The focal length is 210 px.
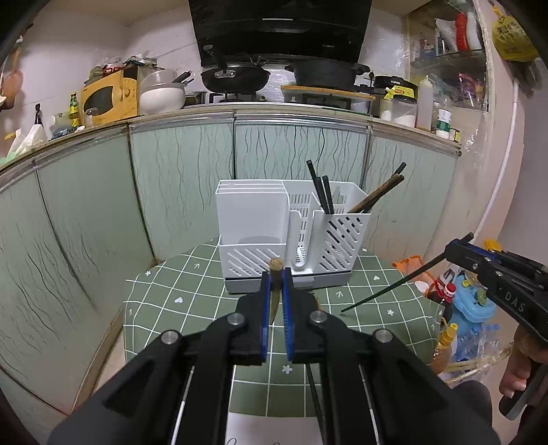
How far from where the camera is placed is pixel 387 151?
2.021 ft

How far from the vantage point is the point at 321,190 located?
0.25 metres

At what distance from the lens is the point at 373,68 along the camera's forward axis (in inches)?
35.06

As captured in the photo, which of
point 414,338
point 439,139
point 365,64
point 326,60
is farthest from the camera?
point 365,64

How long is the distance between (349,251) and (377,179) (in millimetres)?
450

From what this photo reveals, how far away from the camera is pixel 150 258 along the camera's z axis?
92.7 centimetres

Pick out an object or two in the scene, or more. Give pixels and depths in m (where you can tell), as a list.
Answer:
- white slotted utensil rack (291,236): 0.322 m
- green checked table (192,301): 0.338 m
- brown wooden chopstick (274,291)
- black chopstick (400,282)

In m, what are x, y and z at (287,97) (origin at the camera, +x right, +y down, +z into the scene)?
(0.065, -0.609, 0.854)

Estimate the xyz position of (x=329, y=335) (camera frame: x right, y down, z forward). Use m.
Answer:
(0.020, 0.039, 0.067)

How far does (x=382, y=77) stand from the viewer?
2.457 ft

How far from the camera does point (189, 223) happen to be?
0.83 m

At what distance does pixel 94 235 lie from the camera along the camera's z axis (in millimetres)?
532

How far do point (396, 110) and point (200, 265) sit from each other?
2.776 ft

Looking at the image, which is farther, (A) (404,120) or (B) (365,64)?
(B) (365,64)

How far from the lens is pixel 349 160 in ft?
2.17

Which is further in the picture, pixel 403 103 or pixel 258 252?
pixel 403 103

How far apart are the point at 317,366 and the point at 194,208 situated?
714 millimetres

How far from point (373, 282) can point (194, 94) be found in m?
1.13
